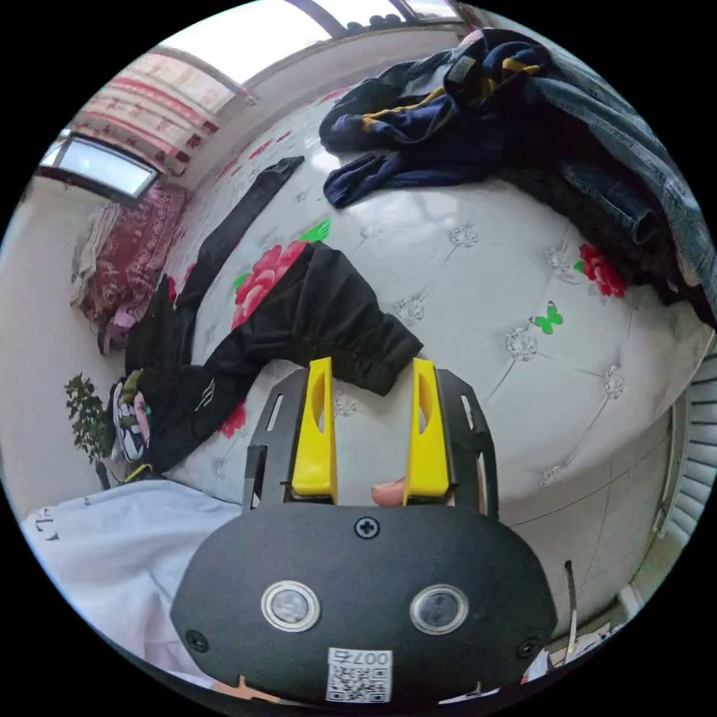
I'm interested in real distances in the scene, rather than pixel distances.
> Can you measure the point at x=238, y=320 to the point at x=480, y=291? A rough figure will do.
approx 398 mm
> is the point at x=480, y=291 behind the point at x=364, y=208 depth-wise
Return a boolean.
false
> What depth would a depth sensor at the camera report for the point at x=246, y=435? A rough figure will do.
Somewhere near 305 mm.
> Is the point at x=238, y=320 farther from the camera than the point at x=339, y=517? Return a boolean.
true
> does the point at x=439, y=254 sit further than 90 mm away from the lens
Return a boolean.
true
